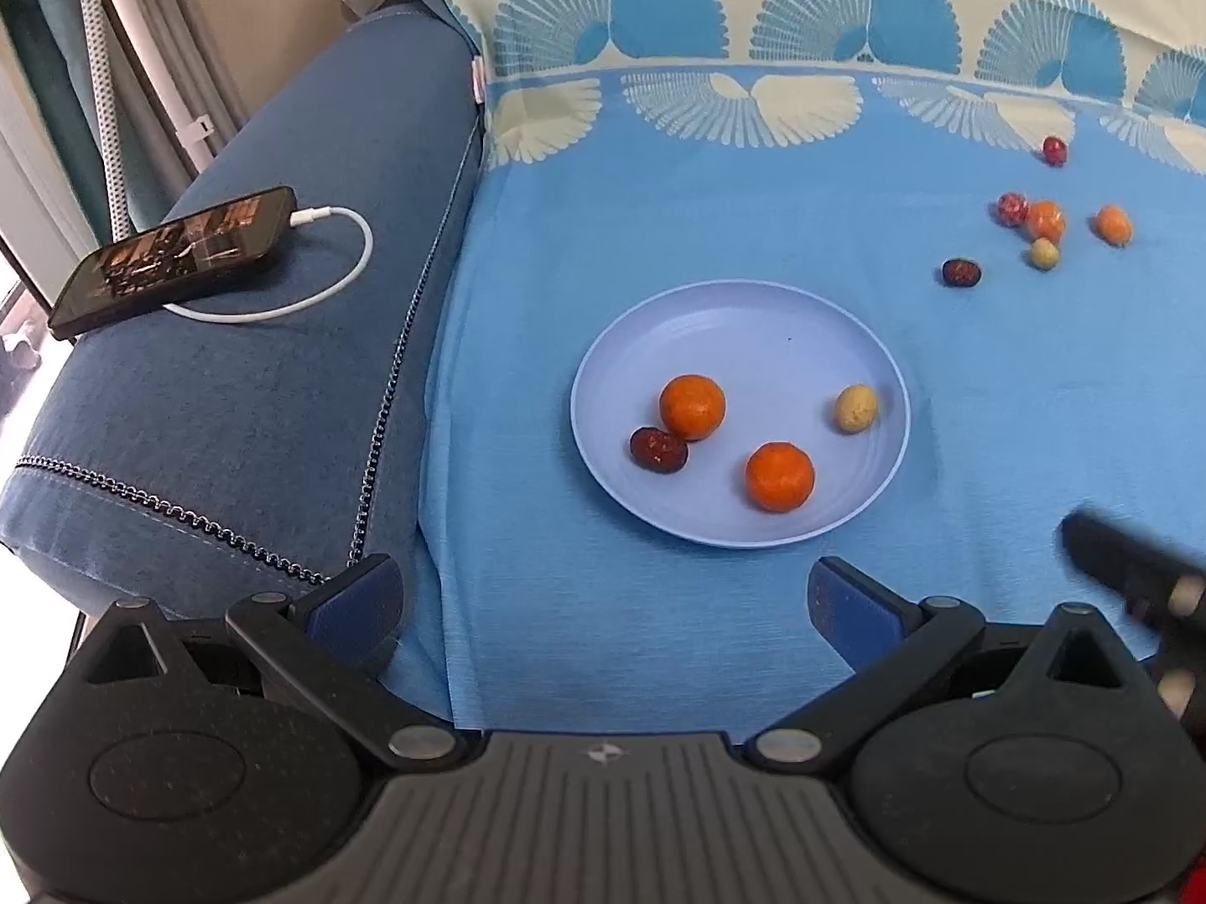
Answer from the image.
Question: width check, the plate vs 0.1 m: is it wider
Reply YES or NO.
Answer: YES

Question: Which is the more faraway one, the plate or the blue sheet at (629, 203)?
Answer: The blue sheet is farther.

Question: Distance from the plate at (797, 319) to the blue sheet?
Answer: approx 0.210 m

